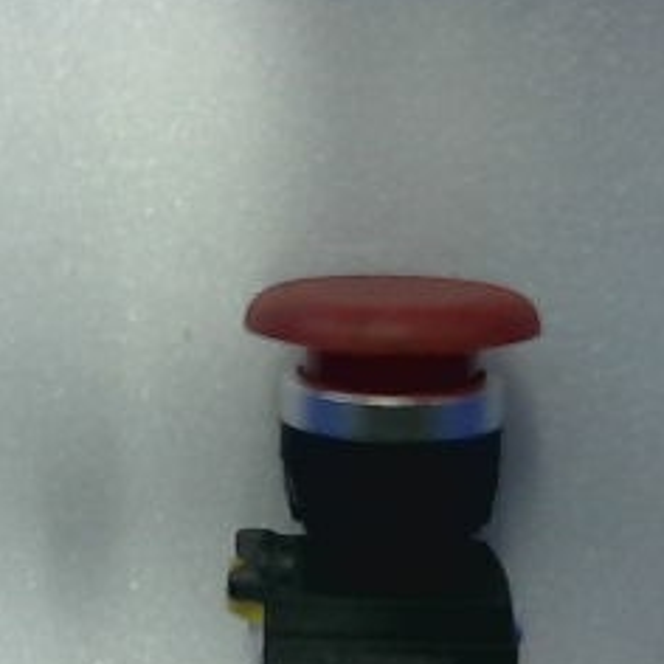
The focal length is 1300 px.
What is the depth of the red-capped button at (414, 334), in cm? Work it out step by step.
True size ≈ 3.5 cm
Opposite edges: (257, 334), (538, 334)
Apparent size = 538 - 257 = 281 px
Distance from the camera = focal length * true size / apparent size = 1300 * 3.5 / 281 = 16.2 cm
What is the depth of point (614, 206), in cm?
19.0
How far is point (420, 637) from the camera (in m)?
0.165
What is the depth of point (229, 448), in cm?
19.5
